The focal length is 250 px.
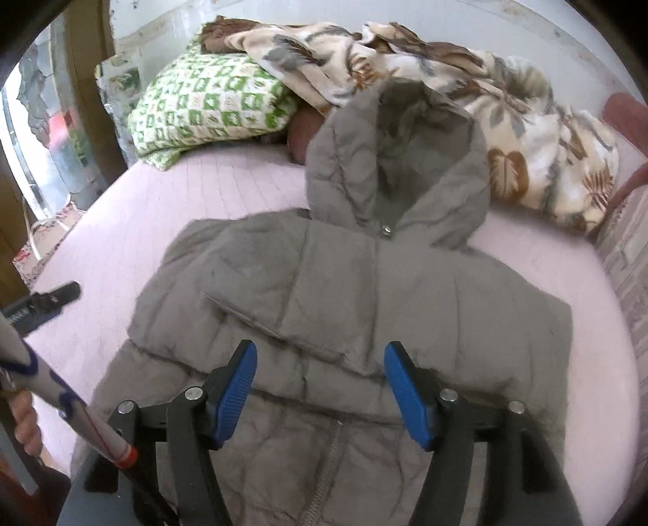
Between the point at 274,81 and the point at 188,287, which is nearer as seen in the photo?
the point at 188,287

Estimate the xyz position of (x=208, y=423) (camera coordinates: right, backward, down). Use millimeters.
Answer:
(-34, -61, 44)

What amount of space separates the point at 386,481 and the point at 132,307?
357mm

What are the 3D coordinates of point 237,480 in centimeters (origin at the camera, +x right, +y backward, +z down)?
(-6.4, -13.9, 15.7)

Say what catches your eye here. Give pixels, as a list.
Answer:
- coat [344,291]
- pink bed [547,251]
- leaf blanket [527,154]

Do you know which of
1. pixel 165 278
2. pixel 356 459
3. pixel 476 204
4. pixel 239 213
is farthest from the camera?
pixel 239 213

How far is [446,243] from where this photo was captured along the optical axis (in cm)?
28.3

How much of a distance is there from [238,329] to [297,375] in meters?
0.060

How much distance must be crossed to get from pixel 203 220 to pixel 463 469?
0.334 meters

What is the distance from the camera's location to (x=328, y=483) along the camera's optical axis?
0.143m

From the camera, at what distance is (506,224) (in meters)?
0.375

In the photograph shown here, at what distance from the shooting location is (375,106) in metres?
0.249

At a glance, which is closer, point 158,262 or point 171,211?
point 158,262

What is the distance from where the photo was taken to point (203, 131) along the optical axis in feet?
1.410

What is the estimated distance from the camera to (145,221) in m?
0.384

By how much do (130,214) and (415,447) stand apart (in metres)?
0.608

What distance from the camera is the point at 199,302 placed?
0.656 ft

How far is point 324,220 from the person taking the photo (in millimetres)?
303
